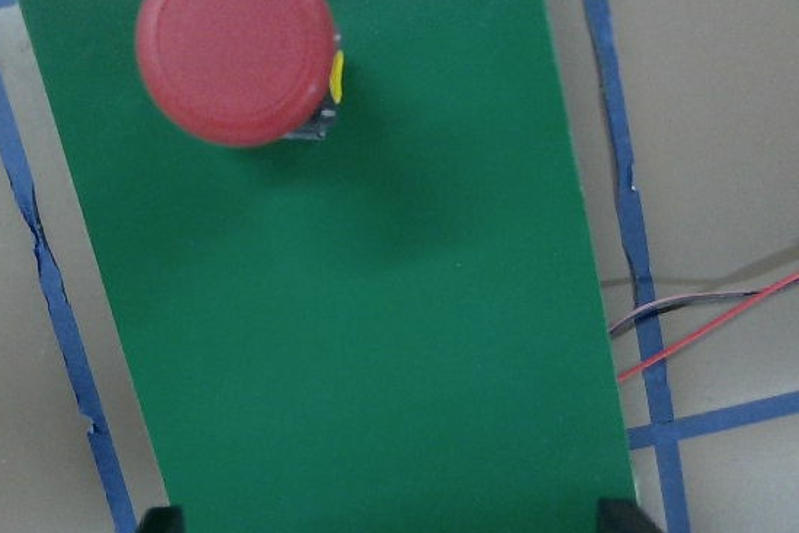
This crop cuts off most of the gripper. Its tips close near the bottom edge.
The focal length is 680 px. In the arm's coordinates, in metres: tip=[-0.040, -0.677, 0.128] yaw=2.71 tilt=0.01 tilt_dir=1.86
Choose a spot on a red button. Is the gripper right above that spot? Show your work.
Red button: at (235, 29)
Where the gripper would land: (372, 431)
Gap right in the image: about -0.030 m
Gap up in the image: about 0.111 m
Image right, in the arm's axes = (cos(yaw), sin(yaw)) = (cos(2.71), sin(2.71)) = (-0.908, 0.418)
Image up, in the arm's axes = (-sin(yaw), cos(yaw)) = (-0.418, -0.908)
Move = gap right * image right + gap up * image up = -0.030 * (-0.908, 0.418) + 0.111 * (-0.418, -0.908) = (-0.019, -0.113) m
Goal = tip + move = (-0.040, -0.677) + (-0.019, -0.113) = (-0.059, -0.790) m
Distance to move = sqrt((-0.019)^2 + (-0.113)^2) = 0.115 m
Lined up (within 0.02 m)? 0.115 >= 0.02, so no
